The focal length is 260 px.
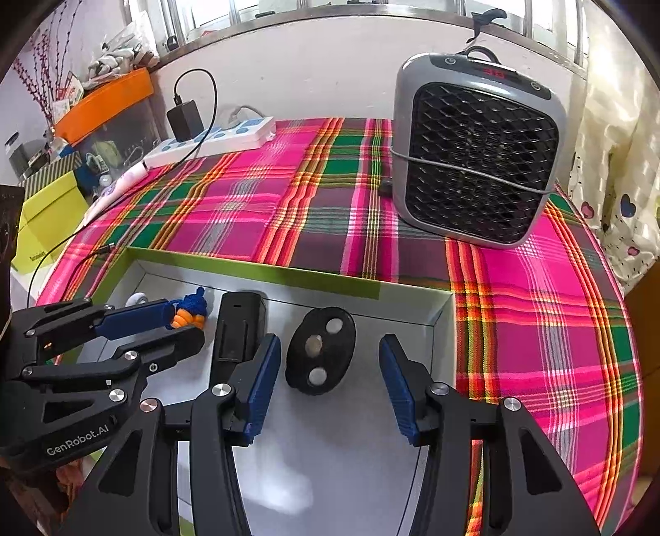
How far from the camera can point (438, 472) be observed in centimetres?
4.2

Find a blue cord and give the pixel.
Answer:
[191,311]

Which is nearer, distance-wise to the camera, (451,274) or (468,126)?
(468,126)

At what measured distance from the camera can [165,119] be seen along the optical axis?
1.515 feet

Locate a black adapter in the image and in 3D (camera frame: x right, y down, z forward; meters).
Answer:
[184, 122], at (-0.235, -0.240, 0.316)

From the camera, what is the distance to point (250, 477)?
0.093 m

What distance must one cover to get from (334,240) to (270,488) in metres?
0.169

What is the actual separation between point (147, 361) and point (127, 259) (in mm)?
123

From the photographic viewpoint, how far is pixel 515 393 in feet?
0.345

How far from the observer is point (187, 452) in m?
0.099

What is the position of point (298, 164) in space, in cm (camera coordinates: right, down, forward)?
(-3.6, -11.9, 27.6)

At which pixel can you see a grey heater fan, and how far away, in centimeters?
[475,148], 12.0 centimeters

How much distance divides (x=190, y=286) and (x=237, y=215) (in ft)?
0.268

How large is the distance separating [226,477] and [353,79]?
517mm

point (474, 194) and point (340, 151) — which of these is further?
point (340, 151)

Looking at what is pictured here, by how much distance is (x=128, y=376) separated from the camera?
0.254 ft

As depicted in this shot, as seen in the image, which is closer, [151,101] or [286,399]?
[286,399]

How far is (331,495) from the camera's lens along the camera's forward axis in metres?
0.086

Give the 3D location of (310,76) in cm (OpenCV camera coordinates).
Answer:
(-3.5, -35.8, 37.7)

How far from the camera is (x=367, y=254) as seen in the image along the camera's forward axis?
18.0 cm
